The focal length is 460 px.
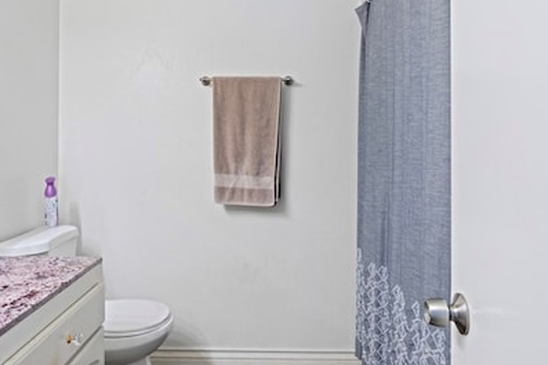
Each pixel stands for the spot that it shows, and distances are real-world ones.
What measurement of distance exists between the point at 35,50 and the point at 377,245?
1803 millimetres

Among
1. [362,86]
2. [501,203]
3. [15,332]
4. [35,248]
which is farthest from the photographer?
[362,86]

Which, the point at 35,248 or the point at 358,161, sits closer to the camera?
the point at 35,248

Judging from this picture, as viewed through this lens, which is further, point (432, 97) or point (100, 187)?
point (100, 187)

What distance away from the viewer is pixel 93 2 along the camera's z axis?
90.7 inches

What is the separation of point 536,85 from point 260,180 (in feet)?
5.97

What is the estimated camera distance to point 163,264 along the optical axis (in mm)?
2417

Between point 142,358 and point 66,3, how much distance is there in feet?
5.84

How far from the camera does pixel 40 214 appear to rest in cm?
218

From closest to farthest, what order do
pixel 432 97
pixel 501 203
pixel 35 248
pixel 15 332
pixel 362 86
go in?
pixel 501 203
pixel 15 332
pixel 432 97
pixel 35 248
pixel 362 86

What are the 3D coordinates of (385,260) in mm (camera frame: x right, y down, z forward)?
(454, 313, 1924)

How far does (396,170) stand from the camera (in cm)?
169

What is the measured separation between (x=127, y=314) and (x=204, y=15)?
58.7 inches

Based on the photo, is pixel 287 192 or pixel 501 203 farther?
pixel 287 192

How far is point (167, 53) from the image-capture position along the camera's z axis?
233 centimetres

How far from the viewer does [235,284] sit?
2443mm

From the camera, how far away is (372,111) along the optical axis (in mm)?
2040

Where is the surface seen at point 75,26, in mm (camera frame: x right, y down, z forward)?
(-1044, -816, 2311)

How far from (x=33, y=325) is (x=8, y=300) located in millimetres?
90

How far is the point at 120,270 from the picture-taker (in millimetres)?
2415

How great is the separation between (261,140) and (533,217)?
1805 mm

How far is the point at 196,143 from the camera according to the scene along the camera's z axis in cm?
237

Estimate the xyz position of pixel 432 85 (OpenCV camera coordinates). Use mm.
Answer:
(474, -293, 1370)
